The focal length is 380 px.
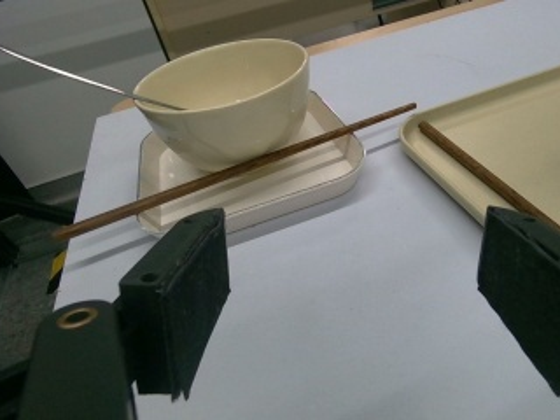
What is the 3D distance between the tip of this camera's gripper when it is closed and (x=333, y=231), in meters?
0.11

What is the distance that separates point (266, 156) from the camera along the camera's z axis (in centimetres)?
25.2

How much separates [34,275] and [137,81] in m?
0.71

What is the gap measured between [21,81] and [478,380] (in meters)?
1.51

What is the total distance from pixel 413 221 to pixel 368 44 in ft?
0.99

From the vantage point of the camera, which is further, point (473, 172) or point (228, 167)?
point (228, 167)

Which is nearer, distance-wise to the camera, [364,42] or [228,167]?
[228,167]

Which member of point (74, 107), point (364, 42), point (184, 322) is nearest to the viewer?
point (184, 322)

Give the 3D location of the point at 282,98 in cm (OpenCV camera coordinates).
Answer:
(0.2, -6.7, 23.0)

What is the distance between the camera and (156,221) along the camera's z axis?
254 millimetres

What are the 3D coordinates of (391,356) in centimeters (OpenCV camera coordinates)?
(4.7, 6.2, 15.7)

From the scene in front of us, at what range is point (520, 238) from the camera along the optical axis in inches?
3.03

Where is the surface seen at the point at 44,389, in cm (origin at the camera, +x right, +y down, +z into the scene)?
(-3.1, 2.4, 5.3)

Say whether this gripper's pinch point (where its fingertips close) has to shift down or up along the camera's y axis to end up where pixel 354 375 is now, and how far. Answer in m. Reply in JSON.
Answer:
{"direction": "down", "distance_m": 0.062}

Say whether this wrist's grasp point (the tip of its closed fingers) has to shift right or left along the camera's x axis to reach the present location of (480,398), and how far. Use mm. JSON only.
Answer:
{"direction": "right", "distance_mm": 55}

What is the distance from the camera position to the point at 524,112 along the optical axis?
264 millimetres

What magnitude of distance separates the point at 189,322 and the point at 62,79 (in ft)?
4.79

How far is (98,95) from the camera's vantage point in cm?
134.4

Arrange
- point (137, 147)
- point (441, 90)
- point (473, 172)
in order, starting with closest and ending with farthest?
1. point (473, 172)
2. point (441, 90)
3. point (137, 147)

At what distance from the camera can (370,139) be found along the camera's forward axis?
28.5 centimetres

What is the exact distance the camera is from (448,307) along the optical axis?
16.7cm

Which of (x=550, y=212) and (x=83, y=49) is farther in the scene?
(x=83, y=49)

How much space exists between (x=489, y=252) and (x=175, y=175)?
249mm

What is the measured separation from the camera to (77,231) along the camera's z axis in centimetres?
23.5

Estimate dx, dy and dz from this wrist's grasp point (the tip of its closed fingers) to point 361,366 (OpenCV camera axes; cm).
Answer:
(1.3, 5.9, 4.5)

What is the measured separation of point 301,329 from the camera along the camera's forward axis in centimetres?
17.7

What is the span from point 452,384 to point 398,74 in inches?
11.78
